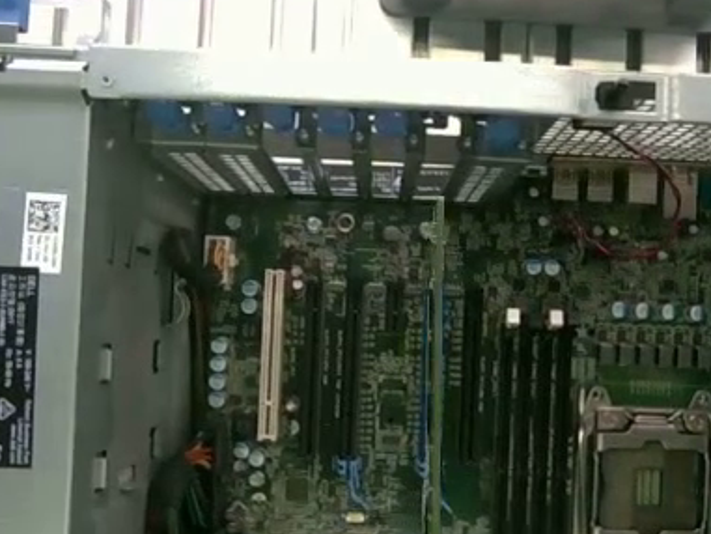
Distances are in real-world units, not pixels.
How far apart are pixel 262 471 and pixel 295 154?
0.17 metres

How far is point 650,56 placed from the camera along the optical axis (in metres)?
0.41

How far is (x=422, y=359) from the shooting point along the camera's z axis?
38.0cm

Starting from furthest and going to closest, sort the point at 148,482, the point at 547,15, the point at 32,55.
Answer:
the point at 547,15 > the point at 148,482 > the point at 32,55

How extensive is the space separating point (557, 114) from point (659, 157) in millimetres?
134

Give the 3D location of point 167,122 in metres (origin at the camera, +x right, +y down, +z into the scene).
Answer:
(-0.068, -0.052, 0.275)

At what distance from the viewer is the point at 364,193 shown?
0.37 meters

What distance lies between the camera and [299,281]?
1.248 ft

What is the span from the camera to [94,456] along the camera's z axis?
25.5 centimetres

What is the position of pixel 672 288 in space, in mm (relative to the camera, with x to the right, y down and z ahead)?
(167, 11, 378)

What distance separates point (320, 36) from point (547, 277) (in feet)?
0.60

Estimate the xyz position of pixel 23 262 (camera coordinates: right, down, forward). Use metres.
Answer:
(-0.106, -0.001, 0.241)

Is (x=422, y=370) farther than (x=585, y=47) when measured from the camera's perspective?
No

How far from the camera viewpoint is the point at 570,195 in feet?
1.21

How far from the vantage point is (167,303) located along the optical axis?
0.34 meters

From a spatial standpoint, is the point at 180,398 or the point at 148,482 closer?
the point at 148,482

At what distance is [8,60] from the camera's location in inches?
9.64

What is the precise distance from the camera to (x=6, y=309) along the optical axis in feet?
0.79

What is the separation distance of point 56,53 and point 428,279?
20.6 centimetres

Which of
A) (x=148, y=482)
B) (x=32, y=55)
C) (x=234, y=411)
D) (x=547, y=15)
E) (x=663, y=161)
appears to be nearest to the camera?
(x=32, y=55)

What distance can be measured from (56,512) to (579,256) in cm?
27.2

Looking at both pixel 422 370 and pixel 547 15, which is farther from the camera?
pixel 547 15

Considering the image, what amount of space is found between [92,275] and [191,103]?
7.2cm
